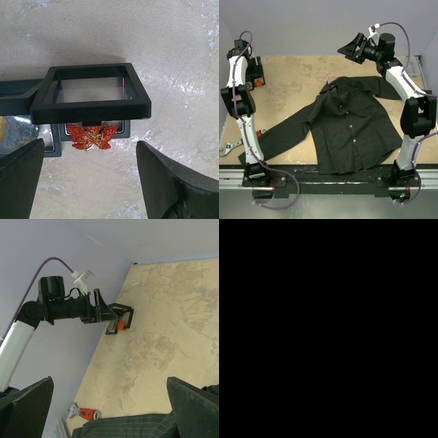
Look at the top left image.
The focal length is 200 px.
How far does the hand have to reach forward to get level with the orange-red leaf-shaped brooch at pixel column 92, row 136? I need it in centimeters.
3 centimeters from the fingertips.

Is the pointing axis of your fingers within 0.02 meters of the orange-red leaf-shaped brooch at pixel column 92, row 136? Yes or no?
no

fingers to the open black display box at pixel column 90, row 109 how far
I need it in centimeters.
Approximately 5 centimeters.

